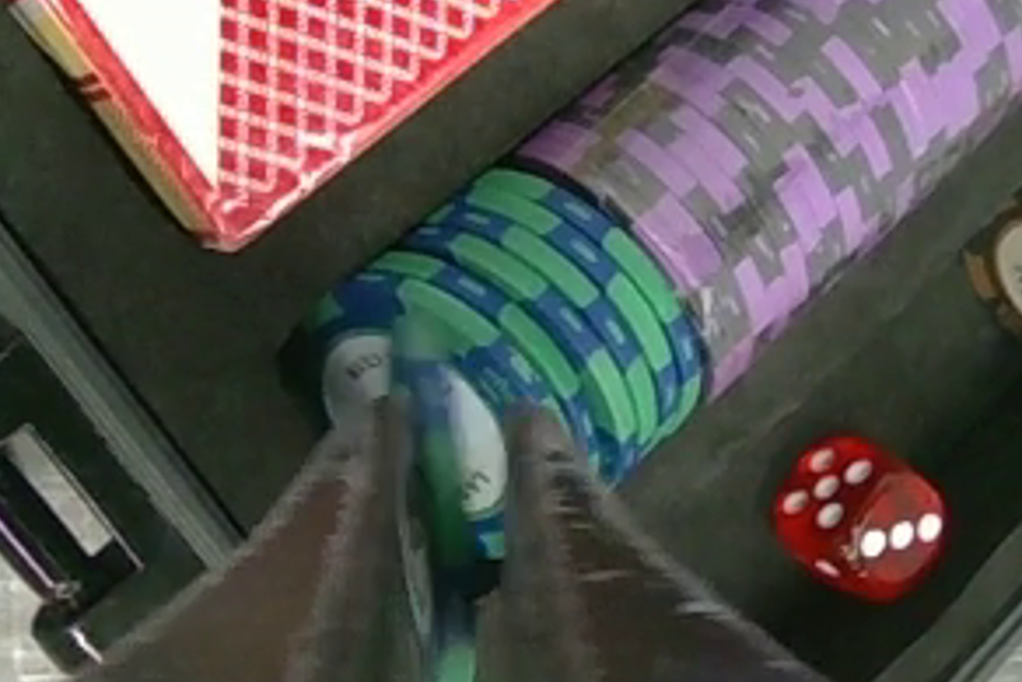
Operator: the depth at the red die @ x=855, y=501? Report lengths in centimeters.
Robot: About 21.5 cm from the camera.
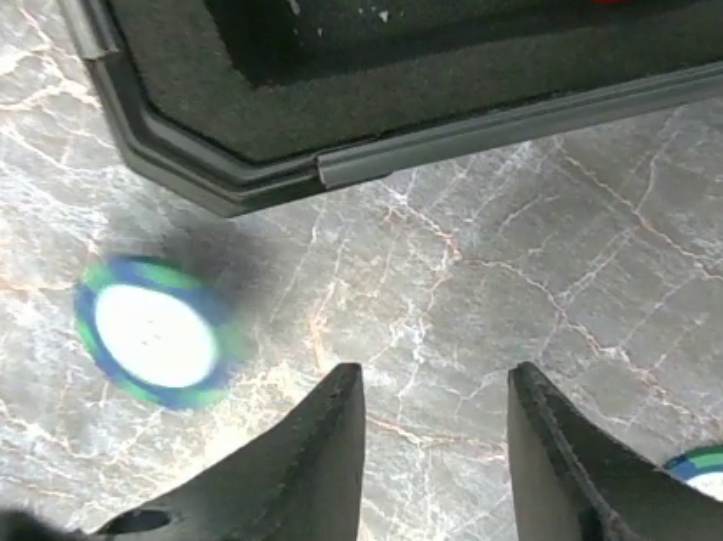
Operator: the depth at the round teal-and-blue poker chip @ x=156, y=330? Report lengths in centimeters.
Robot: About 19.5 cm from the camera.
